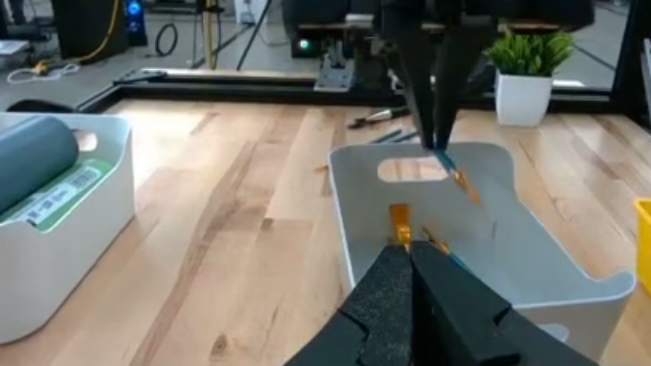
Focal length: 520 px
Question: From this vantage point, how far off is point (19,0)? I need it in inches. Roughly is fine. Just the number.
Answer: 143

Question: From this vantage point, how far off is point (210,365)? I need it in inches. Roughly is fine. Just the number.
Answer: 12

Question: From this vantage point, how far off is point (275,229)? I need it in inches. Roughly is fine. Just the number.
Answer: 17

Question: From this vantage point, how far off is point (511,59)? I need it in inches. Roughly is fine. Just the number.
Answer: 25

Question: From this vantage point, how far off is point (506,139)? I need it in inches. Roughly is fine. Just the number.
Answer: 24

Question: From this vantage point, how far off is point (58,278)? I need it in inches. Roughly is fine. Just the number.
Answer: 14

